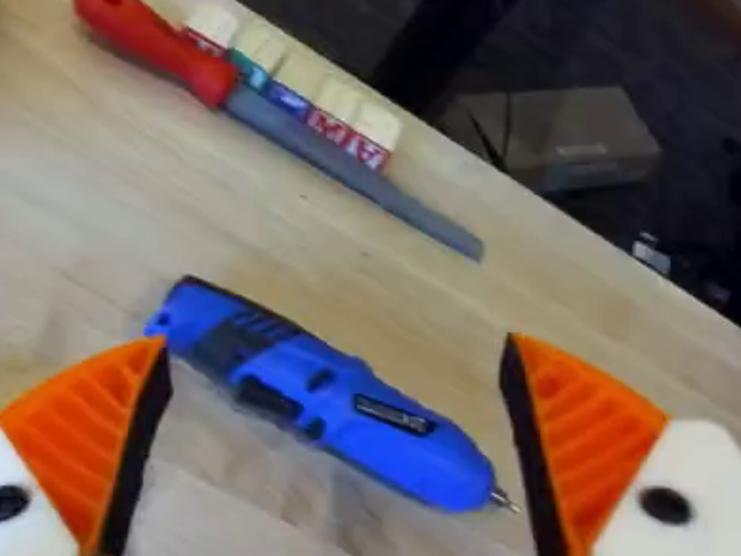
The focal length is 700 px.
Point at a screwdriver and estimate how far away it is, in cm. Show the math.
Position in the image: (293, 379)
Edges: (318, 445), (364, 361)
Span in the image = √((364 - 318)² + (445 - 361)²) = 96 px
Physical span ≈ 5.1 cm
Distance = focal length × physical span / span in the image = 700 × 5.1 / 96 = 37.2 cm
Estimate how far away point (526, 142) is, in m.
1.792
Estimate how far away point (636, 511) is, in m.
0.143
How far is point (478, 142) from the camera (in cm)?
172.0
